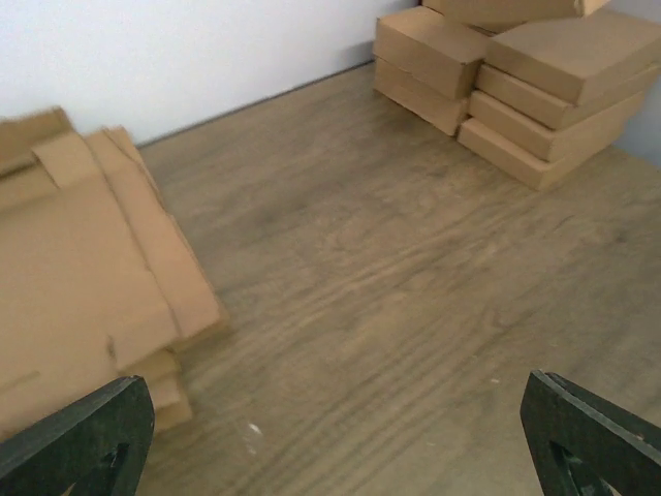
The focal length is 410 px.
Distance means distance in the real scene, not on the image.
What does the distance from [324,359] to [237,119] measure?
0.420 meters

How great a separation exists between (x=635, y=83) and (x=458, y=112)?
8.73 inches

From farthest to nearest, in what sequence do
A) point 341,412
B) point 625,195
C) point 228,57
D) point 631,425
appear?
point 228,57, point 625,195, point 341,412, point 631,425

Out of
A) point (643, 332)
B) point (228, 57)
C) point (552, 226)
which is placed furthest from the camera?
point (228, 57)

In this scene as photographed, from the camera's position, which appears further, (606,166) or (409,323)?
(606,166)

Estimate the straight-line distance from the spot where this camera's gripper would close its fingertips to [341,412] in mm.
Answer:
264

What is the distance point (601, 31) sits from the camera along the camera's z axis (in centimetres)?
51.2

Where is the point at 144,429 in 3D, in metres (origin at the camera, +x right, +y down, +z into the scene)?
(-0.044, 0.041, 0.092)

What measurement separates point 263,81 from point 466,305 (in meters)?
0.495

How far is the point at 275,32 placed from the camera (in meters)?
0.627

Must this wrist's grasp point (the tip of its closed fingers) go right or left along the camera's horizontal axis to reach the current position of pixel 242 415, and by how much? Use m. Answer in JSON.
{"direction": "left", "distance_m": 0.078}

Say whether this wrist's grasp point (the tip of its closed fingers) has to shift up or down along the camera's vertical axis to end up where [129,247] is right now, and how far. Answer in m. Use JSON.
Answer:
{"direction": "up", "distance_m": 0.039}

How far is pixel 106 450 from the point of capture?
78 mm

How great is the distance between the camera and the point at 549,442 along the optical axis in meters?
0.083

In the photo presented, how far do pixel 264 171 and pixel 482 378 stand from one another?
36.7 cm

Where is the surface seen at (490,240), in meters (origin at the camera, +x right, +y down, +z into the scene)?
(0.178, -0.013, 0.463)

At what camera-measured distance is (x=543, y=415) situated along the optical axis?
0.086m

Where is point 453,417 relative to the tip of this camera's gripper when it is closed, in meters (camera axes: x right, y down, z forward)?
(0.099, 0.104, 0.241)

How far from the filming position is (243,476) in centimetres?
30.8

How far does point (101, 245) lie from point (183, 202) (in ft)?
0.351

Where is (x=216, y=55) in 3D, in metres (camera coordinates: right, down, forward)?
(-0.175, -0.290, 0.595)

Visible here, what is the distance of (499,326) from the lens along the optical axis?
0.392 meters

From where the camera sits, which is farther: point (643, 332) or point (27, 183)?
point (27, 183)

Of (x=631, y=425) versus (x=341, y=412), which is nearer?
(x=631, y=425)

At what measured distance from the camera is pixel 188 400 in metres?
0.346

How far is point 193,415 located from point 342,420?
12.5 centimetres

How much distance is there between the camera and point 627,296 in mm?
412
